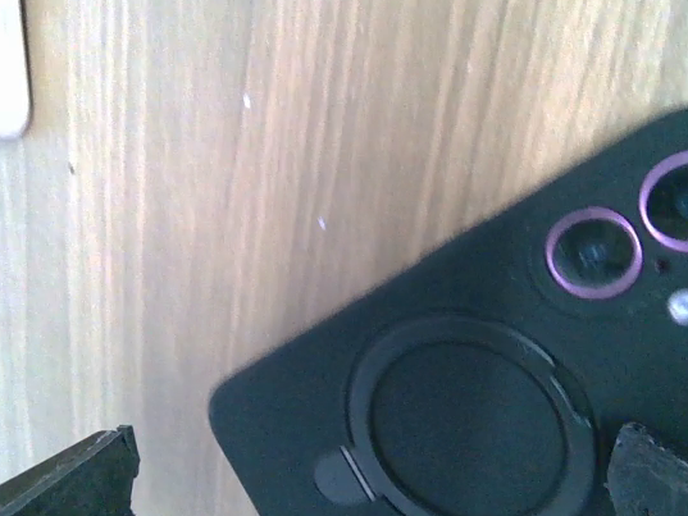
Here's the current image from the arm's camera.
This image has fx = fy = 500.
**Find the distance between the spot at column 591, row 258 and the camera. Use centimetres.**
8.9 centimetres

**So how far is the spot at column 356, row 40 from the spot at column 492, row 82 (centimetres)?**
3.4 centimetres

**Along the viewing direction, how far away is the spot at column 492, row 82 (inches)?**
4.1 inches

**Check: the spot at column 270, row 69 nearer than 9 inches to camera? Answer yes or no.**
yes

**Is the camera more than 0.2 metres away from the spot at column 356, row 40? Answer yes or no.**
no

